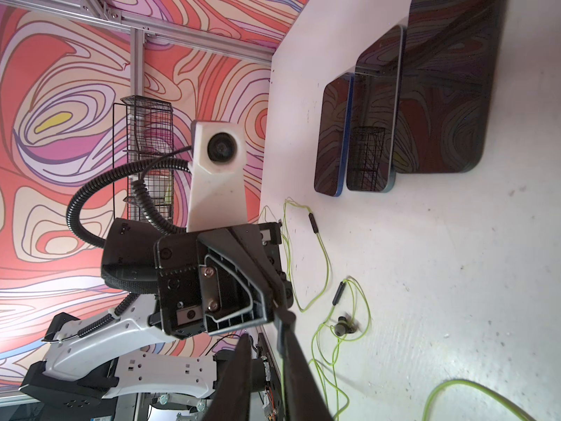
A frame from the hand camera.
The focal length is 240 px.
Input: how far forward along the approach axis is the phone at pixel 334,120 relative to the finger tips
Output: 29.0 centimetres
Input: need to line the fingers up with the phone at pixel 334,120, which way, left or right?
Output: right
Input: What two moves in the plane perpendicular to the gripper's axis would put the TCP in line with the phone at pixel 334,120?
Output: right: 9.1 centimetres / up: 4.5 centimetres
